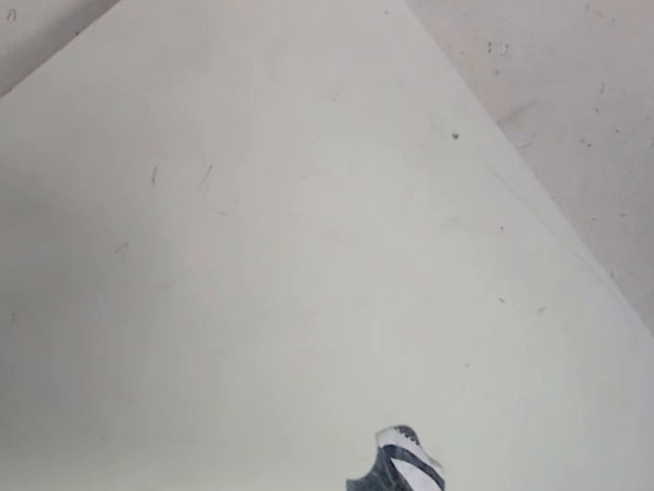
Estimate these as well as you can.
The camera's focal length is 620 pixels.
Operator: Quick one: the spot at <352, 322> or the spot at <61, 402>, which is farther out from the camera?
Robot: the spot at <352, 322>
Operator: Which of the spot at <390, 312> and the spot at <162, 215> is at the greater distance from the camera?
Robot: the spot at <390, 312>
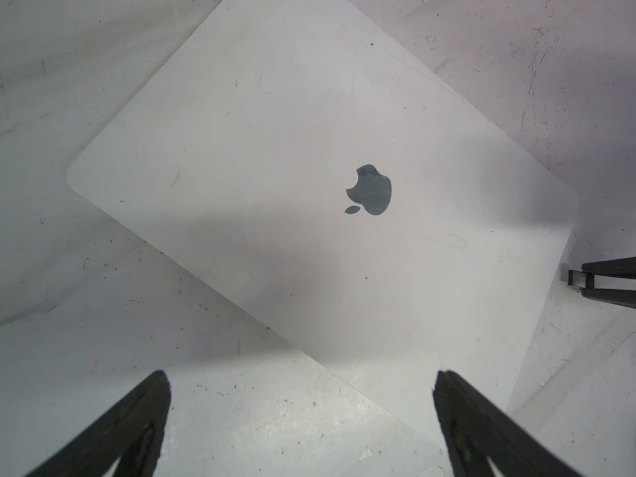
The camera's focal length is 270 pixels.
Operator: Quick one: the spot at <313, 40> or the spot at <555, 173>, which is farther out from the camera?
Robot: the spot at <555, 173>
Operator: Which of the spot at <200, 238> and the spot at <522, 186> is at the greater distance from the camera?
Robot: the spot at <522, 186>
